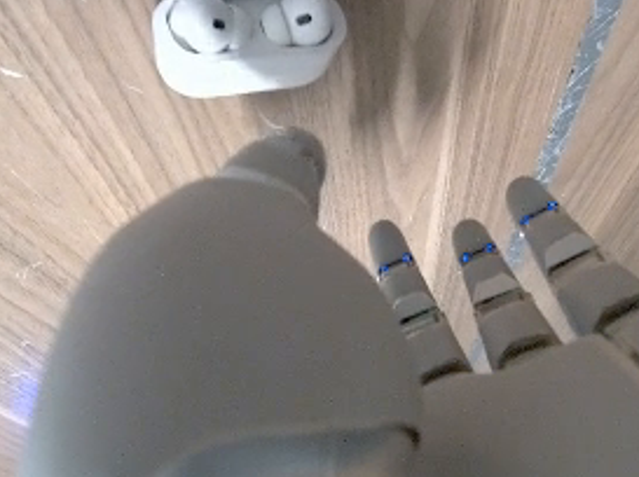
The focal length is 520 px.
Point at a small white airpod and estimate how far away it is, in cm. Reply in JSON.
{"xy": [207, 19], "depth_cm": 15.0}
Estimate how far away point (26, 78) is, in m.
0.16
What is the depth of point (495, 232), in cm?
37.7
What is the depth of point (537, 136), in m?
0.31
